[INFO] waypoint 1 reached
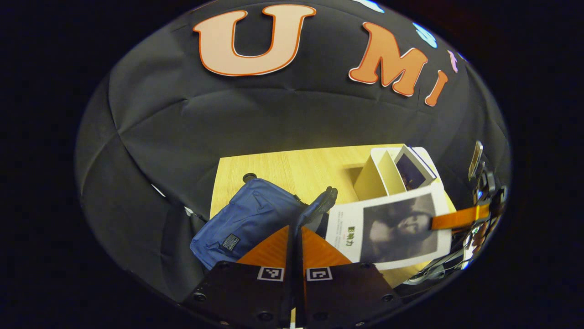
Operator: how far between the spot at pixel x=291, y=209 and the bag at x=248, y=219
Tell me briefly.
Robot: 11.4cm
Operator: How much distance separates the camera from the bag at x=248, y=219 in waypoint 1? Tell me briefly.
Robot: Estimated at 33.6cm.
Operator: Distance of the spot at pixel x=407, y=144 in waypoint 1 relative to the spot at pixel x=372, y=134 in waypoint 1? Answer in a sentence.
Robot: The distance is about 44.4cm.
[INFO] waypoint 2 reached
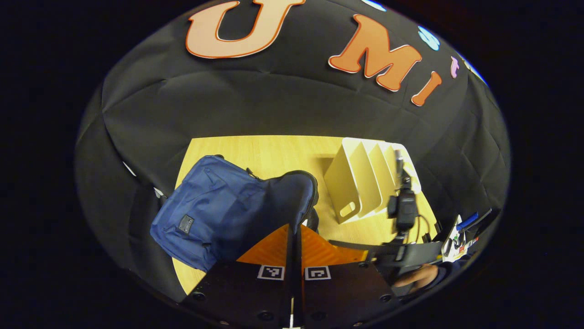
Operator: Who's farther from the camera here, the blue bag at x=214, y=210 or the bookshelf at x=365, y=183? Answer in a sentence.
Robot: The bookshelf is more distant.
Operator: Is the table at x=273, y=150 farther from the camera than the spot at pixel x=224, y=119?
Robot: Yes
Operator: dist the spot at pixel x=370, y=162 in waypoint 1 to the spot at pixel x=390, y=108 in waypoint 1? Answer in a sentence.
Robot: That's roughly 33.4cm.
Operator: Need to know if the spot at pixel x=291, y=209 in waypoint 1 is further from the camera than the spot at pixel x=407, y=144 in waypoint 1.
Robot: No
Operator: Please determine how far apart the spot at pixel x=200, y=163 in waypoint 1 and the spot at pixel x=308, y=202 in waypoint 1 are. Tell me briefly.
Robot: 49.4cm
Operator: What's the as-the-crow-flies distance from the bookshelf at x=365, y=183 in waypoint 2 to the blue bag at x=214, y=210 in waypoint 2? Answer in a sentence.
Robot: It comes to 44.3cm.
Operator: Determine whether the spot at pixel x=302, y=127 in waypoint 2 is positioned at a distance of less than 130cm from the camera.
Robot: Yes
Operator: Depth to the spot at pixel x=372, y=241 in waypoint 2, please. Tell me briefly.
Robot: 40.5cm from the camera.
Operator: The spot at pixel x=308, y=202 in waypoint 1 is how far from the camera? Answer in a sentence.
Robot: It's 50.2cm away.
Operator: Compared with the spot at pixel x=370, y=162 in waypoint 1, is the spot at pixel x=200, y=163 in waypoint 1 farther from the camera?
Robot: Yes
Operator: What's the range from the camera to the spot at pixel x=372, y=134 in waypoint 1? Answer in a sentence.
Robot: The depth is 63.3cm.
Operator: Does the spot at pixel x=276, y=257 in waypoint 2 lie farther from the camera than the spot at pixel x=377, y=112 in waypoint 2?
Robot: No
